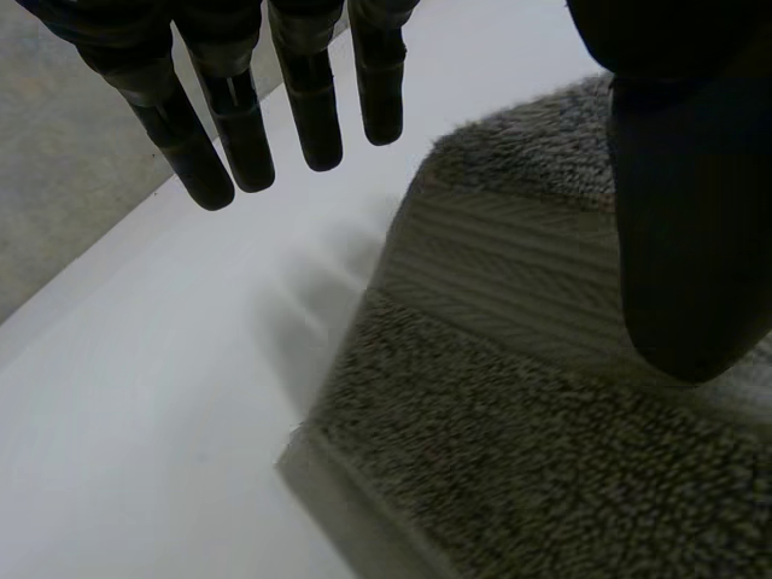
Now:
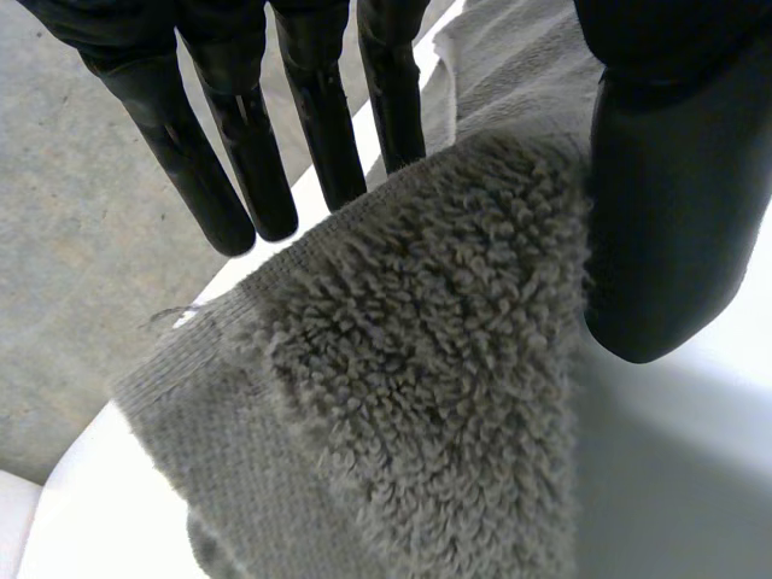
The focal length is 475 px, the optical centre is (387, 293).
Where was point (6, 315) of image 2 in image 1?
out of view
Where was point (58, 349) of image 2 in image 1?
[1, 199]
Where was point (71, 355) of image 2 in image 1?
[18, 210]
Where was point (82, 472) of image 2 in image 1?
[21, 347]
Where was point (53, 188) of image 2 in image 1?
out of view
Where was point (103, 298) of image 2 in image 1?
[63, 148]
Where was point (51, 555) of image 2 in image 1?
out of view
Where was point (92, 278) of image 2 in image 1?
[52, 119]
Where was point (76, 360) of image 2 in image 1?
[23, 217]
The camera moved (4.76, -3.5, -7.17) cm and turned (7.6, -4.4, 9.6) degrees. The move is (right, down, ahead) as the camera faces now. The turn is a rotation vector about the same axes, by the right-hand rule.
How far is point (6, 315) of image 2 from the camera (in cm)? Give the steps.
In image 1: out of view, so can't triangulate
Estimated depth ~ 55.3 cm
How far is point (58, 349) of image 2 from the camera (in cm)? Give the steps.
In image 1: (1, 199)
Lens distortion: small
With the camera's turn undone = (1, 199) rotated by (-7.6, 4.4, -9.6) degrees = (56, 324)
Parallax in y = 324 - 349 = -25 px
Pixels from centre = 324 - 293 = 31 px
Depth = (focal length * move down - pixels from centre * move ahead) / parallax = (475 * (-3.5) - 31 * (-7.17)) / (-25) = (-1662.5 - (-222.27)) / (-25) = -1440.23 / (-25) = 57.6 cm
